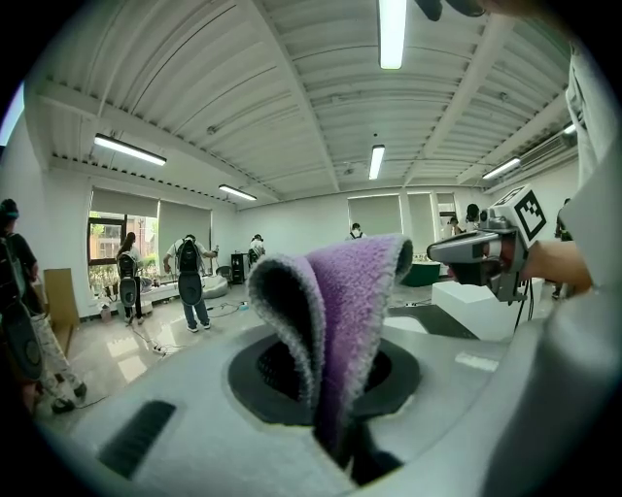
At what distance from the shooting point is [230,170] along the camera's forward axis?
102.35 inches

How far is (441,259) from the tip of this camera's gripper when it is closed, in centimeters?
19.0

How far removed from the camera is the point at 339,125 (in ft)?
6.076

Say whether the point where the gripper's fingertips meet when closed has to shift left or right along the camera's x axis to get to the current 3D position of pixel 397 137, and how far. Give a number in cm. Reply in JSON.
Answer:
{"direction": "right", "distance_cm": 138.9}

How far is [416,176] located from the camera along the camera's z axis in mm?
3498

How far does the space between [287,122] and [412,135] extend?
2093 mm

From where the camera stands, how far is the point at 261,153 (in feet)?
7.915

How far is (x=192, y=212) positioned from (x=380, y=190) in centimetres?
580.3

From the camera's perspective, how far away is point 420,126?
1.675 metres

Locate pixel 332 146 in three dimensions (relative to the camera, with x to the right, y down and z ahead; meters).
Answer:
(0.290, -1.809, 2.365)

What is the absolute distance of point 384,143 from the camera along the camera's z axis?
222.9 centimetres

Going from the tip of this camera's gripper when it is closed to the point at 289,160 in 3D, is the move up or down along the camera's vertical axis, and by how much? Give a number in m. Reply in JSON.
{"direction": "up", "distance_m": 1.808}

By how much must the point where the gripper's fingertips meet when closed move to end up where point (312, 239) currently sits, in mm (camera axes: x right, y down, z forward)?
(-146, -246, 4513)

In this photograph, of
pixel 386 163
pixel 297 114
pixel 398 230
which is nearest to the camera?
pixel 297 114

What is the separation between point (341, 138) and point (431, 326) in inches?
107.76

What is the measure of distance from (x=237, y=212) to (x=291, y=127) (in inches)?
171.86

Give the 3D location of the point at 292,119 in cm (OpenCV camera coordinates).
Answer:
(-35.1, -178.0, 168.9)

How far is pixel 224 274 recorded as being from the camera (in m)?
4.397

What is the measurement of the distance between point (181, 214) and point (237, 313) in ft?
10.975

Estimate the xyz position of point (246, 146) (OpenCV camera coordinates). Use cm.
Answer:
(-121.8, -172.1, 211.2)

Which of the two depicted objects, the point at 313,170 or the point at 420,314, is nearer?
the point at 420,314

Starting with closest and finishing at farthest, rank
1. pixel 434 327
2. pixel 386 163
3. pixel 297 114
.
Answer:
pixel 434 327 < pixel 297 114 < pixel 386 163

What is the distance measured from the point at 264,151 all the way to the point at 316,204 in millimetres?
2445

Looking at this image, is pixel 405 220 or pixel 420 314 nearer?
pixel 420 314

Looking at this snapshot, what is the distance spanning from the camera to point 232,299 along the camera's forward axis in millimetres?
3241

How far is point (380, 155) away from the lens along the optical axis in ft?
6.920

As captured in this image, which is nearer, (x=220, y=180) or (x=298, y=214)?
(x=220, y=180)
